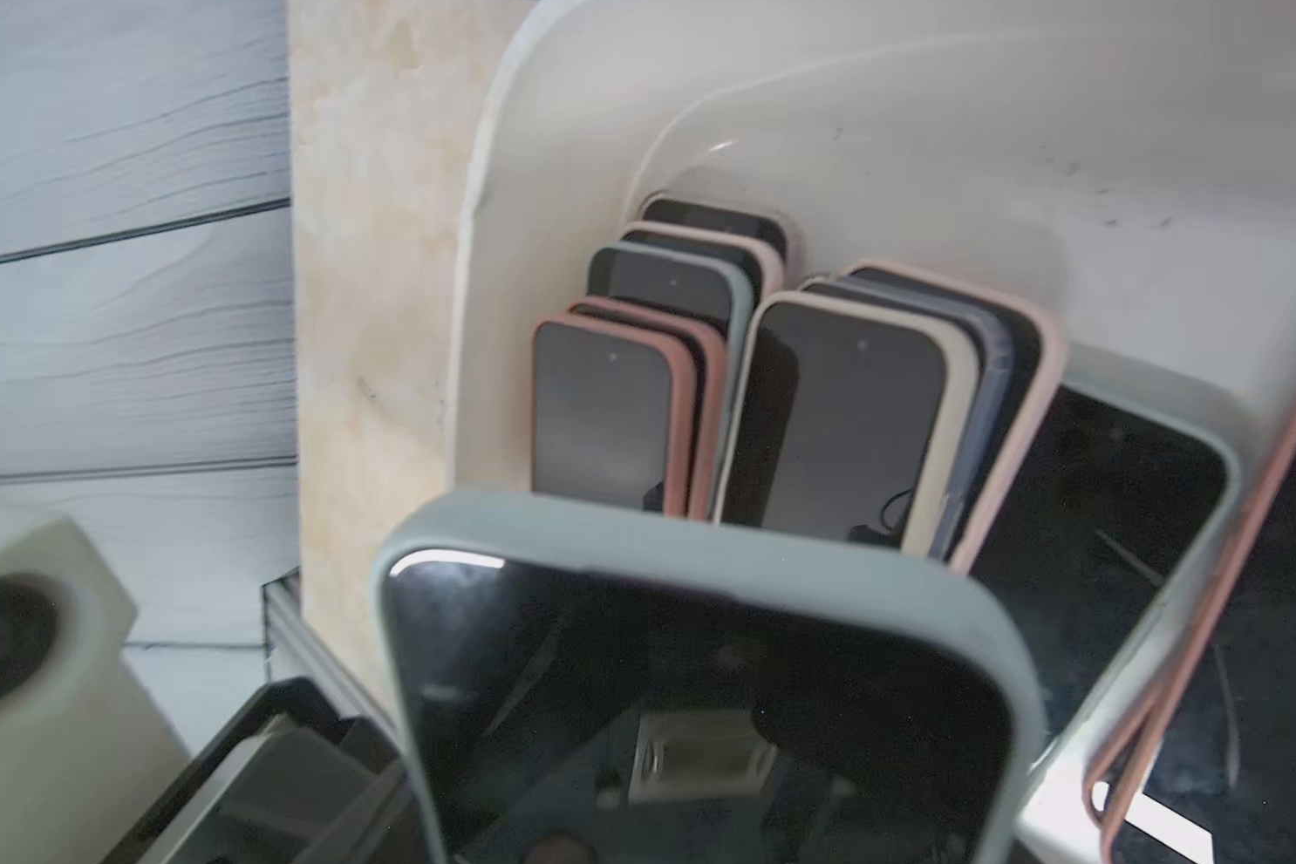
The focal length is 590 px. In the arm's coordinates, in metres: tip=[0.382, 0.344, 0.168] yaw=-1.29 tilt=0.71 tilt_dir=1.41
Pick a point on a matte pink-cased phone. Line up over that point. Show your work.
Matte pink-cased phone: pixel (661, 322)
Where the gripper would land: (921, 515)
Error right in the picture ~ -0.071 m
Error up in the picture ~ 0.063 m
Picture right, in the arm's axes = (cos(yaw), sin(yaw)) = (cos(-1.29), sin(-1.29)) = (0.277, -0.961)
Picture up, in the arm's axes = (-sin(yaw), cos(yaw)) = (0.961, 0.277)
Move = error right * picture right + error up * picture up = -0.071 * (0.277, -0.961) + 0.063 * (0.961, 0.277) = (0.041, 0.086) m
Goal = tip + move = (0.382, 0.344) + (0.041, 0.086) = (0.423, 0.430) m
Length of the move = sqrt(0.041**2 + 0.086**2) = 0.095 m
Lined up before the move (within 0.02 m)? 0.095 >= 0.02, so no
